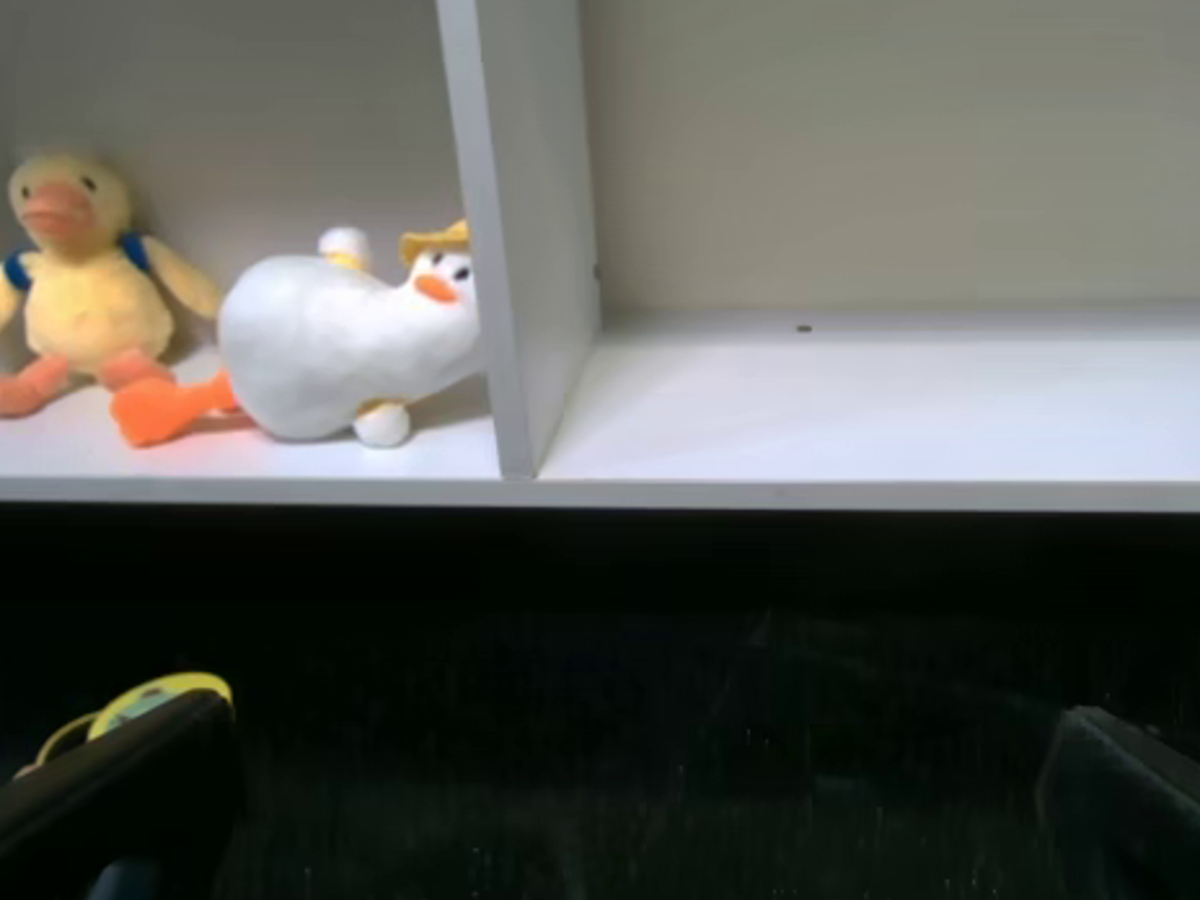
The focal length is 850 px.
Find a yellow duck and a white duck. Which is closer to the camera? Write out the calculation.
Yellow duck: at (81, 280), depth ≈ 40.9 cm
White duck: at (345, 345), depth ≈ 33.2 cm
Comparison: 33.2 < 40.9
Answer: white duck
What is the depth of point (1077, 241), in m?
0.42
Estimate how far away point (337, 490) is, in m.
0.32
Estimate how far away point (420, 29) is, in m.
0.40
